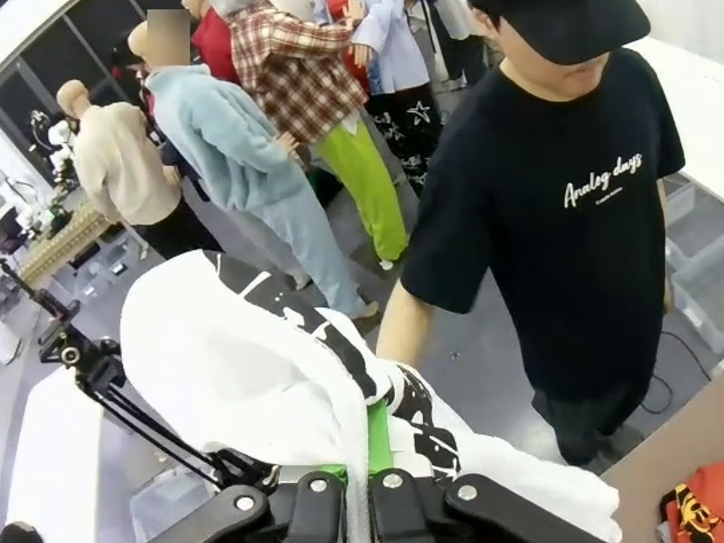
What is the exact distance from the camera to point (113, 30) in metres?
4.631

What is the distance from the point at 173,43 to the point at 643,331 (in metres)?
1.585

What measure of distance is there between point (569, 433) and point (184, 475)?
1825 millimetres

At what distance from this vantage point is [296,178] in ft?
5.822

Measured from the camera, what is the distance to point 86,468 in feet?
4.292

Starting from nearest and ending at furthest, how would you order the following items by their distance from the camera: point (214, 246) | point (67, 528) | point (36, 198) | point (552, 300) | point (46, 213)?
point (552, 300), point (67, 528), point (214, 246), point (46, 213), point (36, 198)

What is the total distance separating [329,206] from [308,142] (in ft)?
3.990

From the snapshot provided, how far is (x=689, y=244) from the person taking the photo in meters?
1.828

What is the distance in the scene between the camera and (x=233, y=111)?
4.836 ft

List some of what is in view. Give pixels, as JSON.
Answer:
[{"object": "white shirt", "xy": [248, 365]}]

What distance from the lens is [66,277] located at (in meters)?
4.176

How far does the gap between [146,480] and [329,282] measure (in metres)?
1.550

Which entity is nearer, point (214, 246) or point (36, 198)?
point (214, 246)

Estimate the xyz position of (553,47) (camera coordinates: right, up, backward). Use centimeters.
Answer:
(19.3, 22.5, -42.5)

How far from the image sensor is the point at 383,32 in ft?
6.135

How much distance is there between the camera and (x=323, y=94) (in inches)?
75.66

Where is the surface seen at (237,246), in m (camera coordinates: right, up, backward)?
(-0.898, 0.180, -3.415)

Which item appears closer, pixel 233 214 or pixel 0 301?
pixel 233 214
